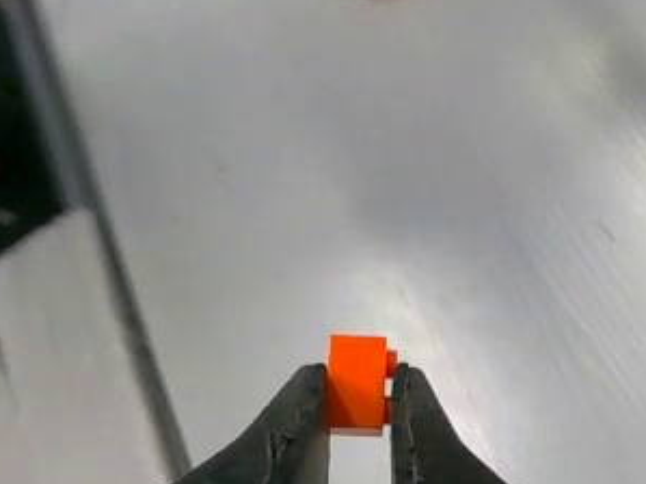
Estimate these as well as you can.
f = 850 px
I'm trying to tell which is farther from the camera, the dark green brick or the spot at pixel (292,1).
I'd need a view that shows the dark green brick, and this one doesn't.
